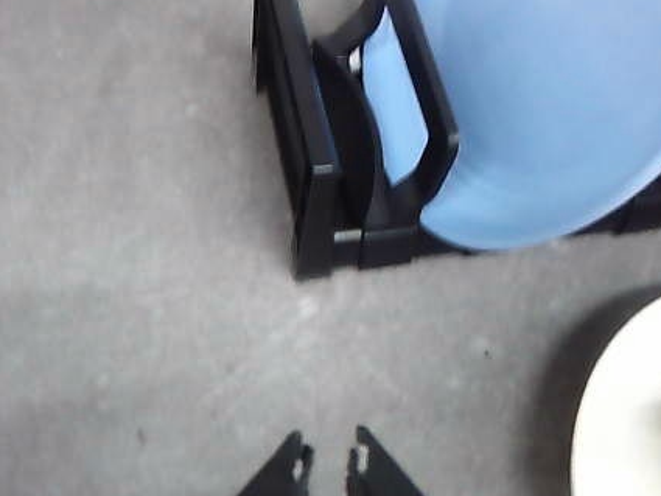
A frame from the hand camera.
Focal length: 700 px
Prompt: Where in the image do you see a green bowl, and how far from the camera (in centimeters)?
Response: I can't answer that: there isn't a green bowl in the photo.

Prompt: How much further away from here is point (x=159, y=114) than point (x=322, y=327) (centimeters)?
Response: Close to 4.7 cm.

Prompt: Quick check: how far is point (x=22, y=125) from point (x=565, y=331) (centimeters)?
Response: Looks like 26.9 cm.

